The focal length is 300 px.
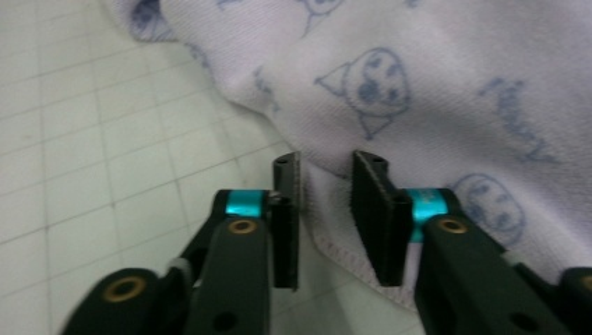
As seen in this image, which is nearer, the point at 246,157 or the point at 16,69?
the point at 246,157

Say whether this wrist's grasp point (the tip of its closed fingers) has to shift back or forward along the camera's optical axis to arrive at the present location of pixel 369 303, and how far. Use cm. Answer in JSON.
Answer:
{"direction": "back", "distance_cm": 1.8}

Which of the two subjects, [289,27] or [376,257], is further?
[289,27]

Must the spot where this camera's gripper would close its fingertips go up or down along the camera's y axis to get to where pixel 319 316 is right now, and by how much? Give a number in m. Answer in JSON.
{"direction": "down", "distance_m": 0.039}

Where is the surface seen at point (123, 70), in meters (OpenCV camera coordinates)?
(-0.080, -0.045, 0.141)

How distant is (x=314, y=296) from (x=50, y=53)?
16.6 centimetres

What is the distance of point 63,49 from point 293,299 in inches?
6.29

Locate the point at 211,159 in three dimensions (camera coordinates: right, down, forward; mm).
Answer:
(-33, -3, 118)

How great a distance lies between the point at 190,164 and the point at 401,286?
0.085 metres

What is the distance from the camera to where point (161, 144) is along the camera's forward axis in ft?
0.401

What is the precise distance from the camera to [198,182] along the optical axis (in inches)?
4.50

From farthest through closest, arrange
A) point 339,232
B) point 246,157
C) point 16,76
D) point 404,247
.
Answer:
point 16,76 → point 246,157 → point 339,232 → point 404,247

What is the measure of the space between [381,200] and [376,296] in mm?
38

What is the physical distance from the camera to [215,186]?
0.113m

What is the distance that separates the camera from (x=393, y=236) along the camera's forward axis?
0.072 meters

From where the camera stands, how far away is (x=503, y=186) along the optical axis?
8.6 cm

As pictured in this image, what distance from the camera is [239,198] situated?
7.9 cm

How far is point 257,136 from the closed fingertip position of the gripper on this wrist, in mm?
32

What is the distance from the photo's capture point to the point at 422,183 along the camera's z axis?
0.307ft

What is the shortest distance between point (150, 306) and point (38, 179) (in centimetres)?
10.0

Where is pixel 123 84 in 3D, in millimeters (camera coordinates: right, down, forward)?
(-78, -38, 137)

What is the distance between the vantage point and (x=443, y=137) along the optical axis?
8.8 centimetres

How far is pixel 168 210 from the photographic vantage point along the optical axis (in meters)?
0.110

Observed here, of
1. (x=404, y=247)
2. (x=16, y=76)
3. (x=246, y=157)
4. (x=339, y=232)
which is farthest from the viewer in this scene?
(x=16, y=76)

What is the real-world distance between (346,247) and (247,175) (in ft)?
0.148

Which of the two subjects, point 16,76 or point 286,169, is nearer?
point 286,169

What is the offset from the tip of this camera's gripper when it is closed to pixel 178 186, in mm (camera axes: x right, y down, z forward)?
(-53, 1, 1)
